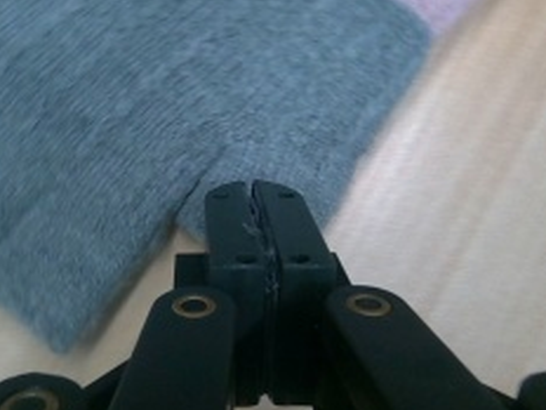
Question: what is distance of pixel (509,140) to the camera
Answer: 0.132 metres from the camera.

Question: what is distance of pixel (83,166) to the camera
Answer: 0.107 metres from the camera.

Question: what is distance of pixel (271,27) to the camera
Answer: 0.122 metres from the camera.

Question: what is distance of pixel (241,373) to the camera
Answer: 0.081 metres from the camera.

